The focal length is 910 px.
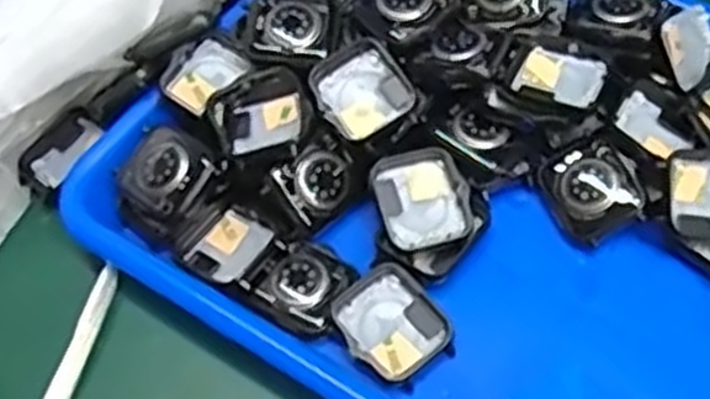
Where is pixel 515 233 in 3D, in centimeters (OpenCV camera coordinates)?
(7.0, 1.5, 39.1)

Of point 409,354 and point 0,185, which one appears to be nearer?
point 409,354

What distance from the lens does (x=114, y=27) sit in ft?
1.315

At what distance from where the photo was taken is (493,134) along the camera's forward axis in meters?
0.390

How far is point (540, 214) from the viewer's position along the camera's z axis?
1.286 feet

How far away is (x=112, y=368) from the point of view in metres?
0.377

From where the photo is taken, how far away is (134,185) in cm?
39.7

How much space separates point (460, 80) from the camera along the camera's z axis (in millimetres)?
395

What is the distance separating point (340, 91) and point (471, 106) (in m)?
0.058

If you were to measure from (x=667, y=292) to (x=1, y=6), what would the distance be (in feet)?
0.993

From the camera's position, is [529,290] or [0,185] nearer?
[529,290]

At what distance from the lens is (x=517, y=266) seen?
38.4 cm

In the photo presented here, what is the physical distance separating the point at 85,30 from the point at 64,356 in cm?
13.9

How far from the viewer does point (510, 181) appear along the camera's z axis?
39.7 centimetres

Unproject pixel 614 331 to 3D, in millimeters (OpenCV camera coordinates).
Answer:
(105, 54, 364)

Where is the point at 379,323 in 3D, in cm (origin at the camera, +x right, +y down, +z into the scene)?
(1.0, 5.0, 36.8)

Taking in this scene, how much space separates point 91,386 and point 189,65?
5.87 inches

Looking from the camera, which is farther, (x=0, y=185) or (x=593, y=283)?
(x=0, y=185)

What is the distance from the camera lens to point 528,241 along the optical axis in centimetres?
38.9

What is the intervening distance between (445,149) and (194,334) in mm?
132

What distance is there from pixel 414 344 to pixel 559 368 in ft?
0.191
